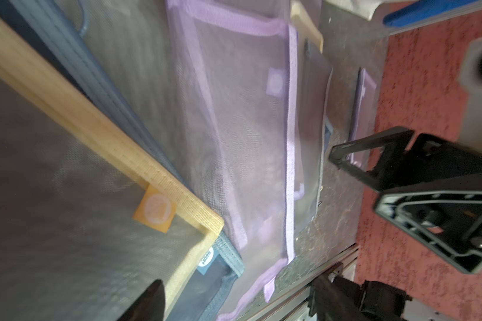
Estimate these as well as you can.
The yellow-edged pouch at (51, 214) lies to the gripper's left.
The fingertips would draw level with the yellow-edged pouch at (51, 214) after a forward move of 0.7cm.
